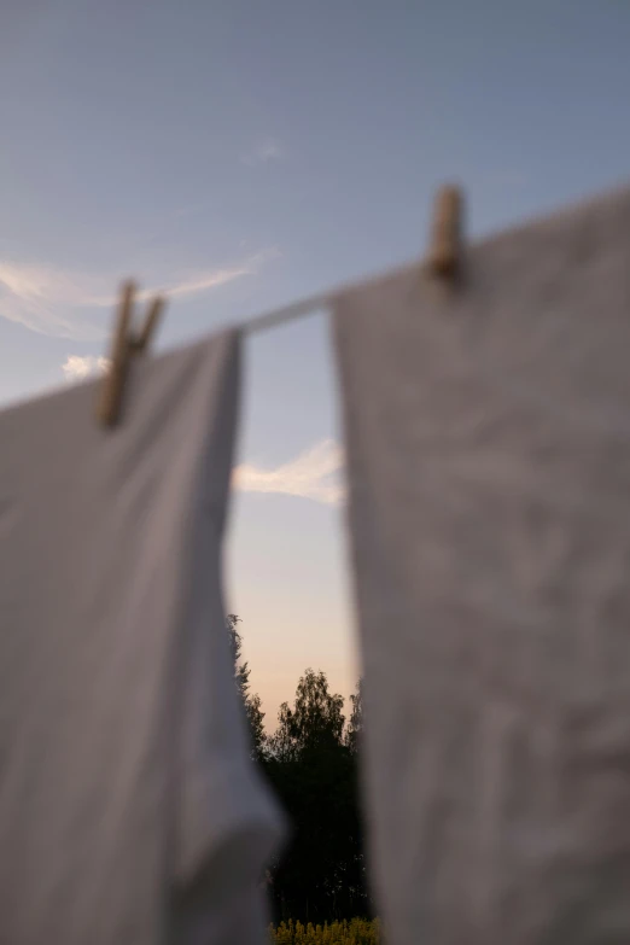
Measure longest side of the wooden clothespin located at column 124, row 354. 2.9 in.
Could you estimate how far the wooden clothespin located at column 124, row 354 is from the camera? 20.9 in.
